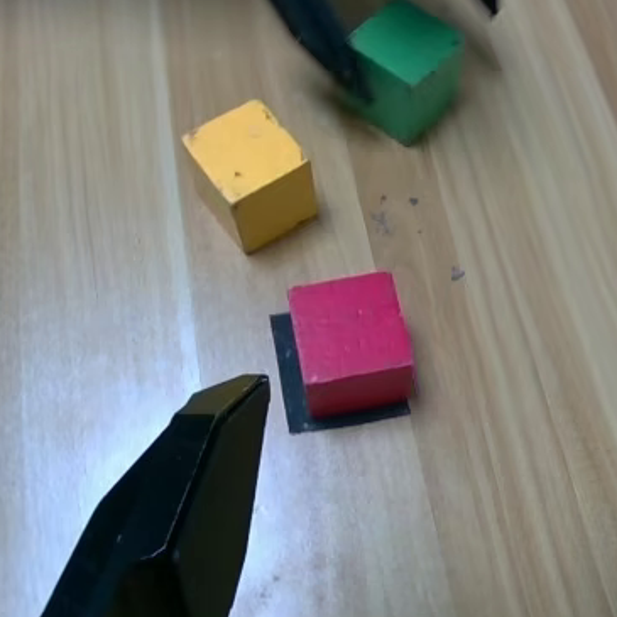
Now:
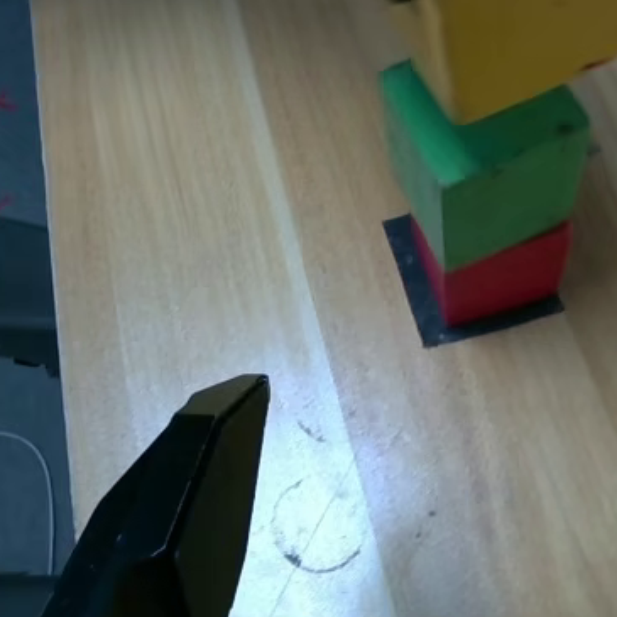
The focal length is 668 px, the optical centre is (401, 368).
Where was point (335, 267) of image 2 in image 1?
[223, 352]
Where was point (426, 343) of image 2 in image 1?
[292, 430]
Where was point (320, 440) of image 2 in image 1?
hidden
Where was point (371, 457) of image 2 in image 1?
hidden
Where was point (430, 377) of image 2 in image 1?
[290, 460]
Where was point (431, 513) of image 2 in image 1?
[275, 577]
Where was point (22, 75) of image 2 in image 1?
out of view
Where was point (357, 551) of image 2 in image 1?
hidden
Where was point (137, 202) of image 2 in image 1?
[52, 265]
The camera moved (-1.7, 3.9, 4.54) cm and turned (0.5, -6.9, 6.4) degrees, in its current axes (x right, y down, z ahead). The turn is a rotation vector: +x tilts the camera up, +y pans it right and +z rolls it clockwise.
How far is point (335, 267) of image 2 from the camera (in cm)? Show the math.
Match in image 1: (223, 352)
Lens distortion: small
With the camera's turn undone = (223, 352) rotated by (-0.5, 6.9, -6.4) degrees = (306, 373)
Disparity in y = 373 - 267 = 106 px
Pixels from centre = 373 - 368 = 5 px
Depth = (focal length * move down - pixels from centre * move ahead) / disparity = (668 * 3.9 - 5 * 4.54) / 106 = (2605.2 - 22.7) / 106 = 2582.5 / 106 = 24.4 cm
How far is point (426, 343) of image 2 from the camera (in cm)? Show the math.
Match in image 1: (292, 430)
Lens distortion: small
With the camera's turn undone = (292, 430) rotated by (-0.5, 6.9, -6.4) degrees = (381, 442)
Disparity in y = 442 - 343 = 99 px
Pixels from centre = 442 - 368 = 74 px
Depth = (focal length * move down - pixels from centre * move ahead) / disparity = (668 * 3.9 - 74 * 4.54) / 99 = (2605.2 - 335.96) / 99 = 2269.24 / 99 = 22.9 cm
